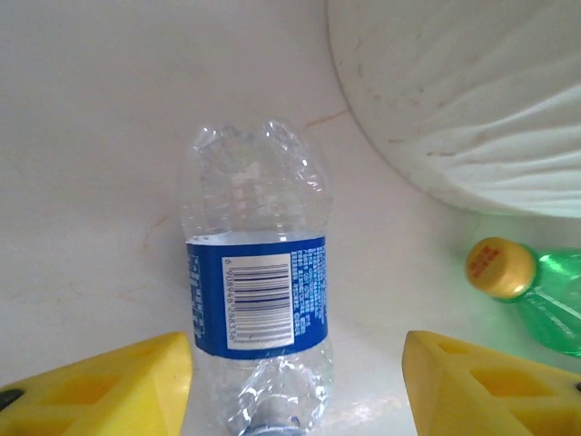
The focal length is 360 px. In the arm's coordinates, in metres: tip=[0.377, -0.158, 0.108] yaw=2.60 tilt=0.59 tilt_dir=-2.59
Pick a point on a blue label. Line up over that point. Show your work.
Blue label: at (259, 294)
Going straight down, the gripper lands at: (267, 321)
Offset right in the picture ≈ -0.003 m
Offset up in the picture ≈ 0.010 m
Picture right, in the arm's axes = (cos(yaw), sin(yaw)) = (cos(2.60), sin(2.60)) = (-0.857, 0.516)
Picture up, in the arm's axes = (-sin(yaw), cos(yaw)) = (-0.516, -0.857)
Move = offset right × picture right + offset up × picture up = -0.003 × (-0.857, 0.516) + 0.010 × (-0.516, -0.857) = (-0.003, -0.010) m
Target = tip + move = (0.377, -0.158) + (-0.003, -0.010) = (0.374, -0.168) m
Distance to move = √((-0.003)² + (-0.010)²) = 0.010 m
Lined up already (within 0.02 m)? 0.010 < 0.02, so yes
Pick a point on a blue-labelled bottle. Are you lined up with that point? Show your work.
Blue-labelled bottle: at (255, 193)
Going straight down, the gripper lands at: (267, 321)
Offset right in the picture ≈ -0.005 m
Offset up in the picture ≈ 0.046 m
Picture right, in the arm's axes = (cos(yaw), sin(yaw)) = (cos(2.60), sin(2.60)) = (-0.857, 0.516)
Picture up, in the arm's axes = (-sin(yaw), cos(yaw)) = (-0.516, -0.857)
Move = offset right × picture right + offset up × picture up = -0.005 × (-0.857, 0.516) + 0.046 × (-0.516, -0.857) = (-0.019, -0.042) m
Target = tip + move = (0.377, -0.158) + (-0.019, -0.042) = (0.358, -0.200) m
Distance to move = √((-0.019)² + (-0.042)²) = 0.046 m
Lined up (within 0.02 m)? 0.046 ≥ 0.02, so no
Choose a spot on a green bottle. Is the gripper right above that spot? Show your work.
Green bottle: at (539, 282)
Going straight down, the gripper lands at: (267, 321)
Offset right in the picture ≈ 0.141 m
Offset up in the picture ≈ 0.007 m
Picture right, in the arm's axes = (cos(yaw), sin(yaw)) = (cos(2.60), sin(2.60)) = (-0.857, 0.516)
Picture up, in the arm's axes = (-sin(yaw), cos(yaw)) = (-0.516, -0.857)
Move = offset right × picture right + offset up × picture up = 0.141 × (-0.857, 0.516) + 0.007 × (-0.516, -0.857) = (-0.124, 0.067) m
Target = tip + move = (0.377, -0.158) + (-0.124, 0.067) = (0.253, -0.091) m
Distance to move = √((-0.124)² + 0.067²) = 0.141 m
Lined up (within 0.02 m)? 0.141 ≥ 0.02, so no
